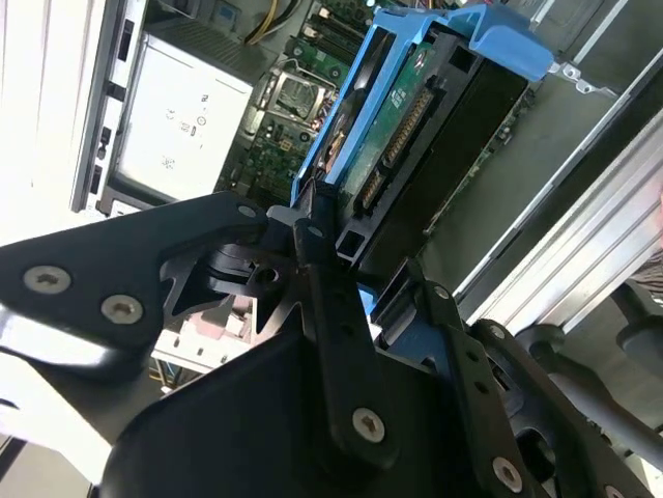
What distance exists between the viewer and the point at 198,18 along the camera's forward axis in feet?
1.272

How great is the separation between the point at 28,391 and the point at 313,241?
0.231ft

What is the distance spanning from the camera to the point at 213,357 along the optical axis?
26.63 inches

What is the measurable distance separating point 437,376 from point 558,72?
0.280 m

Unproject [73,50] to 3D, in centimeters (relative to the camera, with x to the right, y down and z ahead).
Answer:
(-27.2, -20.8, 43.0)

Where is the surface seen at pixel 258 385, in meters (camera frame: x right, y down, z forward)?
(-0.012, 0.024, 0.070)

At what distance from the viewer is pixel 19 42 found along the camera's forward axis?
0.426 m

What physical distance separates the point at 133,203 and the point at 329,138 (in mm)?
212

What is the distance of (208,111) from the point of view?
30.3 centimetres

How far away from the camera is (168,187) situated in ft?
1.108

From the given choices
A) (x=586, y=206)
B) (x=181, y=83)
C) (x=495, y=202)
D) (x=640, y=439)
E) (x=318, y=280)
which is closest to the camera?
(x=318, y=280)

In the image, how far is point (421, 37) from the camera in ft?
0.436

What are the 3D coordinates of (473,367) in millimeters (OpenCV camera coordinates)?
(31, 26, 89)

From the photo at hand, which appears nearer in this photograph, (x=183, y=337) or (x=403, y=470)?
(x=403, y=470)

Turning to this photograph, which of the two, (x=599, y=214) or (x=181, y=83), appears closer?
(x=181, y=83)

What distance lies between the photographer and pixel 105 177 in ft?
1.062

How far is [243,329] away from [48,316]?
0.572 m

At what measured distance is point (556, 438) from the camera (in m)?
0.090

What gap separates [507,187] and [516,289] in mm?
244

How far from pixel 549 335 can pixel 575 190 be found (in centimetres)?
38.5

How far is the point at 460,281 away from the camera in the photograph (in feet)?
1.251

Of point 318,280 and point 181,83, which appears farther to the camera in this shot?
point 181,83

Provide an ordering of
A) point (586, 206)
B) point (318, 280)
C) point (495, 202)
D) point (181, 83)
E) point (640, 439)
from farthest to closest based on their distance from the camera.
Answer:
point (640, 439)
point (586, 206)
point (495, 202)
point (181, 83)
point (318, 280)
